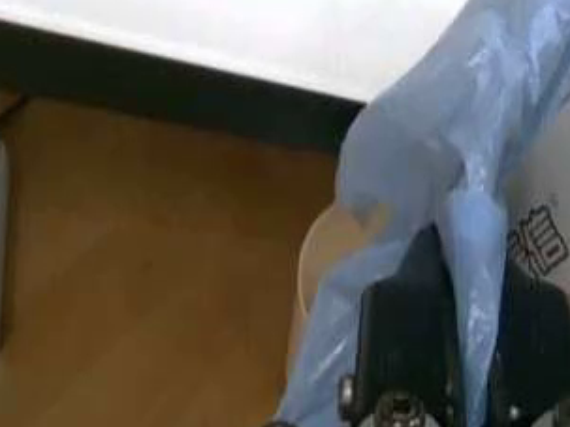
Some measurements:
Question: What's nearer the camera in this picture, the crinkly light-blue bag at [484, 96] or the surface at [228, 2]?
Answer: the crinkly light-blue bag at [484, 96]

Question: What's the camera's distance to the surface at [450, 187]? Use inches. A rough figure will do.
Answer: 5 inches

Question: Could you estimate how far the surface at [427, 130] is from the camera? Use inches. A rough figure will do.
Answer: 5 inches

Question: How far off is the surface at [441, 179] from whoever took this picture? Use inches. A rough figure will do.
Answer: 5 inches

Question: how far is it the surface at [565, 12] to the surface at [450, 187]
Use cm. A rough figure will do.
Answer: 4 centimeters

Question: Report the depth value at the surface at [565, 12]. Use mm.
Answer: 124 millimeters

